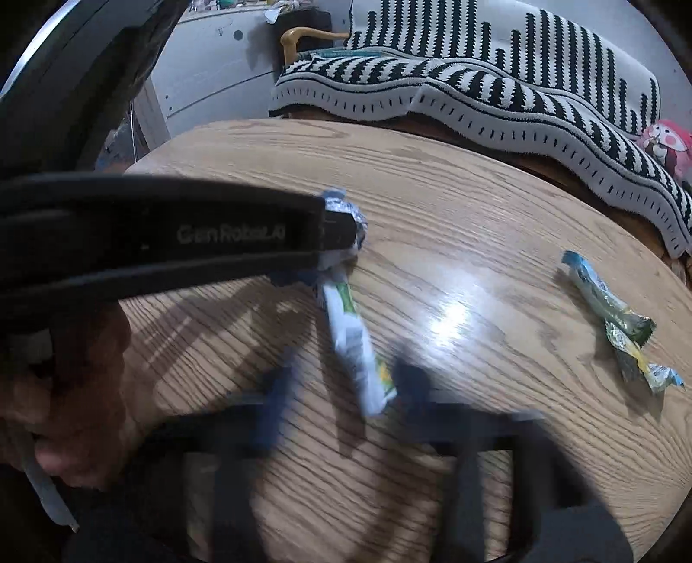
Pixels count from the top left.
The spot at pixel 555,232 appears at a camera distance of 0.174 m.
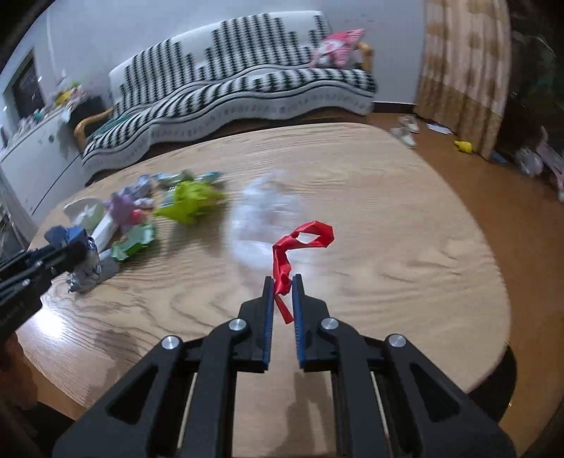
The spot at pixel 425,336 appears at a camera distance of 0.142 m.
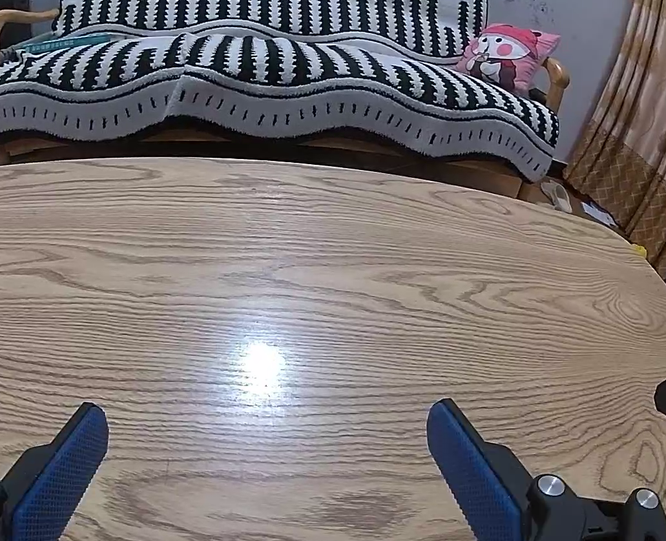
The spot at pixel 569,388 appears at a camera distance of 0.274 m.
